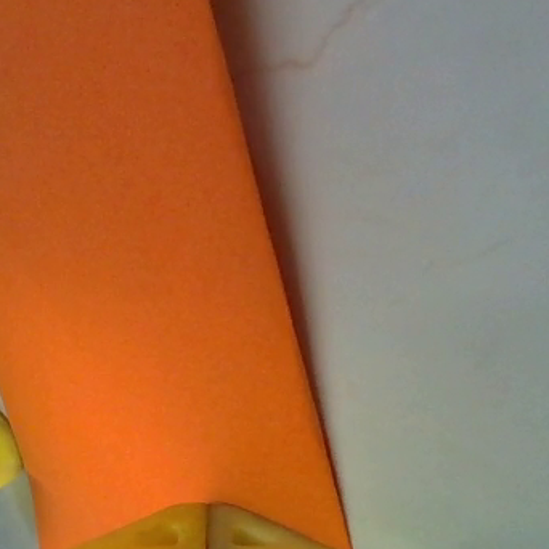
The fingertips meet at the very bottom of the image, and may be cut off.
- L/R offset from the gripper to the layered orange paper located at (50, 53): Left 0.021m.
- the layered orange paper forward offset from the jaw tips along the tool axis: 0.020m.
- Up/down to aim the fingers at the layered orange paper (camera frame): Up.
